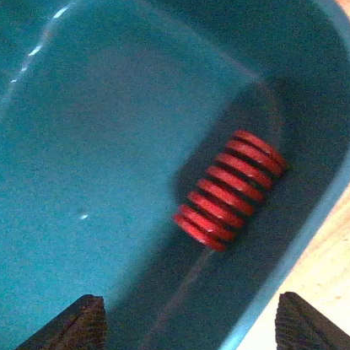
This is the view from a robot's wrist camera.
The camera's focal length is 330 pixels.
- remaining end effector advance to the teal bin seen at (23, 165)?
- approx. 8.8 centimeters
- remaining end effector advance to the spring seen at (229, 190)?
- approx. 6.2 centimeters
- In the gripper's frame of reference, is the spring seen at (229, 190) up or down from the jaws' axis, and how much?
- 0.9 centimeters up
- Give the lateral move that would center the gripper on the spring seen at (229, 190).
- 1.6 centimeters right
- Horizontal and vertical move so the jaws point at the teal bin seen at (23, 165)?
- 9.0 centimeters left, then 1.0 centimeters up
